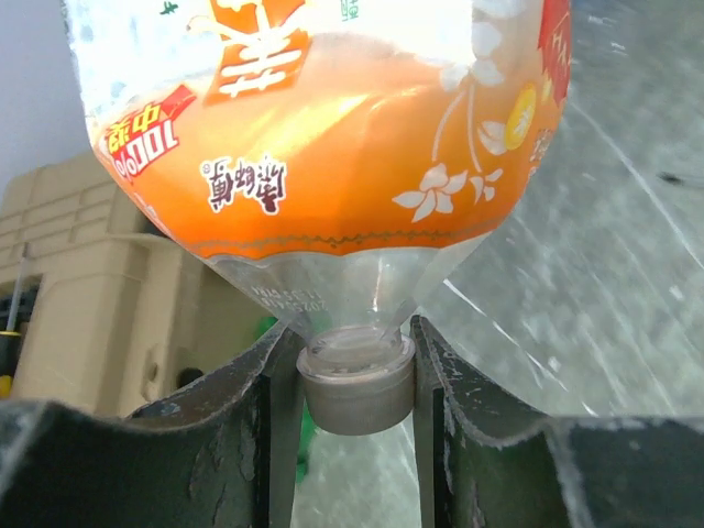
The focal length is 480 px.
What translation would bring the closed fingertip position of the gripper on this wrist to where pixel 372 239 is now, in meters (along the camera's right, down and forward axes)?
(0.000, -0.023, -0.060)

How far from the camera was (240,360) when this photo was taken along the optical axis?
0.10m

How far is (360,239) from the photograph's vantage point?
8.9 cm

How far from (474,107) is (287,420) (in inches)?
3.10

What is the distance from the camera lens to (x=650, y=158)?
40.8cm

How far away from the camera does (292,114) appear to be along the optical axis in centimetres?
8.3

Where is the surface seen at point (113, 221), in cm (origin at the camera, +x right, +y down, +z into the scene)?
(-18.8, -3.4, 38.7)

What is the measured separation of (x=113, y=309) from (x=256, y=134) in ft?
1.07

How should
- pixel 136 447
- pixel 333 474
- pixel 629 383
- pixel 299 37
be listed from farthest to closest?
pixel 333 474 → pixel 629 383 → pixel 299 37 → pixel 136 447

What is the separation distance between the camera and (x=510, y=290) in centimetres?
43.0

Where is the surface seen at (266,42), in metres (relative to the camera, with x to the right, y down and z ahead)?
(-0.015, -0.039, 0.085)

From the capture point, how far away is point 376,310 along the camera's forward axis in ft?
0.35

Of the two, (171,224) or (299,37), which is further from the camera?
(171,224)

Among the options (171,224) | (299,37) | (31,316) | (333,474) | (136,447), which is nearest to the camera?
(136,447)

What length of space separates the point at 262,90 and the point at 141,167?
3.3 cm

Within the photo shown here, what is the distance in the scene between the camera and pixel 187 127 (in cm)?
9.4

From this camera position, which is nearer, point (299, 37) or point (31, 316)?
point (299, 37)

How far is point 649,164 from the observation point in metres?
0.41

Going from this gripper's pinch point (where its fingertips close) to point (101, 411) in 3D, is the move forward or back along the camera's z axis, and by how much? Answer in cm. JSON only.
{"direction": "forward", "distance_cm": 19.2}

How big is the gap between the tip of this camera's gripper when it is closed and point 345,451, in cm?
34.8

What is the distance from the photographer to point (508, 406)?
0.252 feet

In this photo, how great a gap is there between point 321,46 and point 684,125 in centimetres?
45.0

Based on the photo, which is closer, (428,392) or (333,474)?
(428,392)

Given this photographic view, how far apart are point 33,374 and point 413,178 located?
39.3cm

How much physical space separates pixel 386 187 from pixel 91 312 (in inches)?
13.71

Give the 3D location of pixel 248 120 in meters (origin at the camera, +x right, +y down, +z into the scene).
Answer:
(-0.019, -0.026, 0.087)

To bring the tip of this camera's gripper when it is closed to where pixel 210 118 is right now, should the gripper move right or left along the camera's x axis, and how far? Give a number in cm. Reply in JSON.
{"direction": "left", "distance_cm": 3.0}
